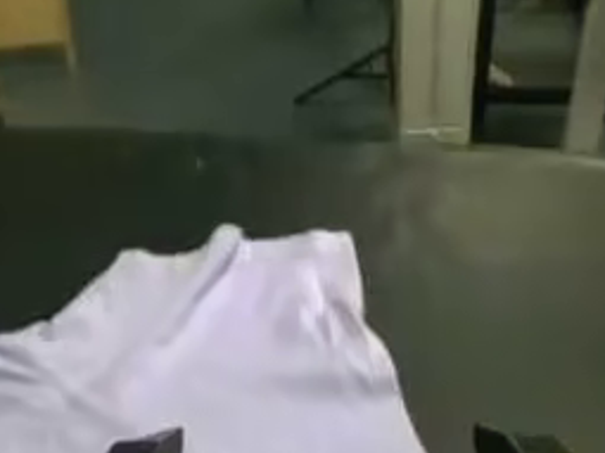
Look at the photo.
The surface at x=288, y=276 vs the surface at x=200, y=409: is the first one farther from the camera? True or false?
true

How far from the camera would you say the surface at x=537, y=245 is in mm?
roughly 429 millimetres

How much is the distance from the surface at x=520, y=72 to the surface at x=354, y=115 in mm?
roughly 640 millimetres

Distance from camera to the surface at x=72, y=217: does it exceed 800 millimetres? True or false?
false

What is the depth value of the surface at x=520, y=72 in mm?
roughly 2669 millimetres

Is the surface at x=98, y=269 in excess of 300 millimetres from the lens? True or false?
true

